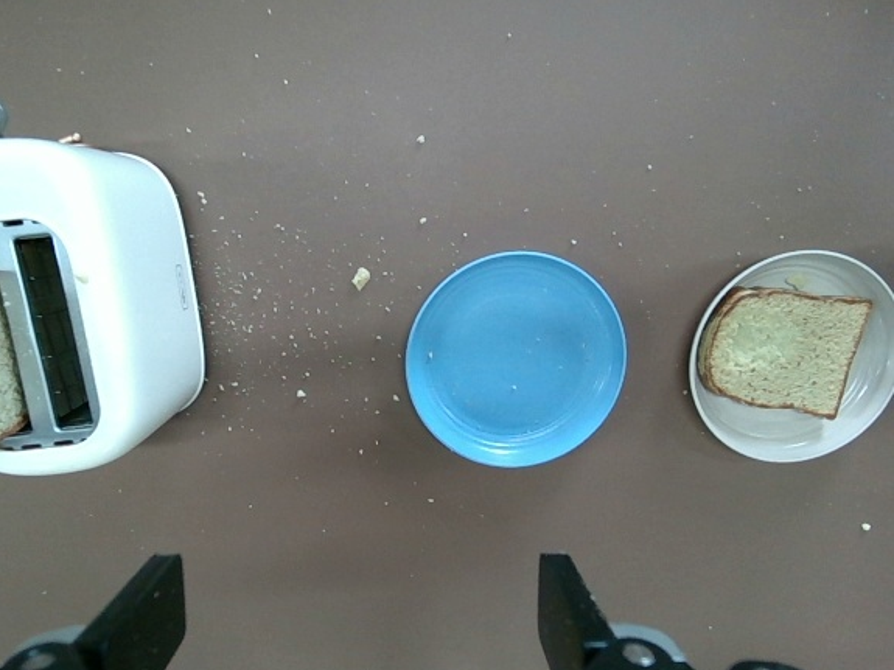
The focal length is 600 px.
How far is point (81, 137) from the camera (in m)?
0.514
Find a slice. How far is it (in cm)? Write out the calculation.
Pixel: (778, 347)
Edge pixels: (703, 334), (853, 360)
Span in pixels = √((853 - 703)² + (360 - 334)²) = 152 px
Real span ≈ 14.2 cm
Depth = focal length × real span / span in pixels = 600 × 14.2 / 152 = 56.1 cm
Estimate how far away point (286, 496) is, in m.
0.584
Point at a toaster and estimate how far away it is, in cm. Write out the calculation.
Pixel: (76, 224)
Edge pixels: (18, 138), (99, 464)
Span in pixels = √((99 - 18)² + (464 - 138)²) = 336 px
Real span ≈ 21.3 cm
Depth = focal length × real span / span in pixels = 600 × 21.3 / 336 = 38.0 cm
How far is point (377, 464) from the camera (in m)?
0.579
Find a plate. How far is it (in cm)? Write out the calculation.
Pixel: (515, 347)
Edge pixels: (406, 359), (625, 359)
Span in pixels = 625 - 406 = 219 px
Real span ≈ 19.7 cm
Depth = focal length × real span / span in pixels = 600 × 19.7 / 219 = 54.0 cm
